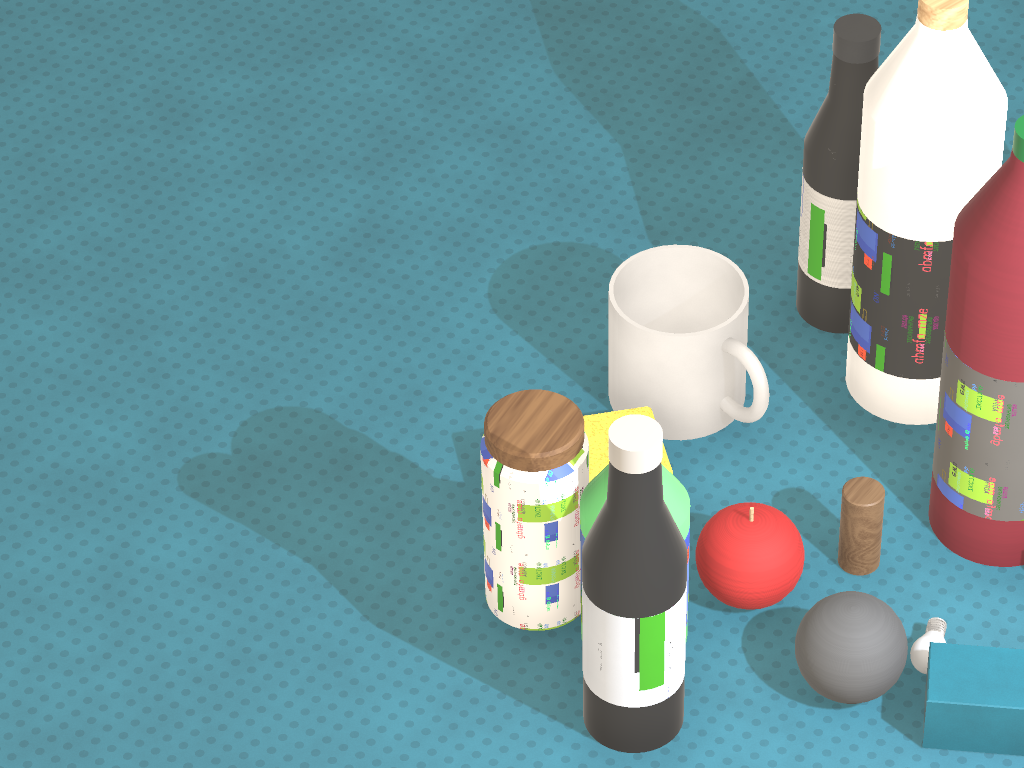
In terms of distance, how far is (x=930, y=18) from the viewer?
2016 mm

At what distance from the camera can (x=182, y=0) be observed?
2.56 meters

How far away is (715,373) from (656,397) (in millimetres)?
41

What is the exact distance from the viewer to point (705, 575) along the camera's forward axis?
6.745 feet

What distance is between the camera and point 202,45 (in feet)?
8.25

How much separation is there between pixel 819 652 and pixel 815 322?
34.7cm

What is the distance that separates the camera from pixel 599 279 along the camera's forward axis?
7.578ft

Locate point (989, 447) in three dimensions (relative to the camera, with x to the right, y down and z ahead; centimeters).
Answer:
(28.7, 3.8, 203.7)

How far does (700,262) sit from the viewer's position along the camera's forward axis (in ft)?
7.21

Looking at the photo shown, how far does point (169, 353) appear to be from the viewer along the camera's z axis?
2262 mm

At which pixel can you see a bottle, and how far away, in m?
(634, 600), 1.907 m

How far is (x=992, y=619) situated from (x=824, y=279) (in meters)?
0.28

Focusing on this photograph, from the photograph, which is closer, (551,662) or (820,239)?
(551,662)

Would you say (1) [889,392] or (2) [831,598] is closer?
(2) [831,598]

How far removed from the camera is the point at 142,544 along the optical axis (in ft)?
6.99

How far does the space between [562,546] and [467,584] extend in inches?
4.08

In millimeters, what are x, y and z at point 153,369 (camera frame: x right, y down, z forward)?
(-238, -10, 2251)

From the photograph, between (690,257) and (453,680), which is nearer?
(453,680)
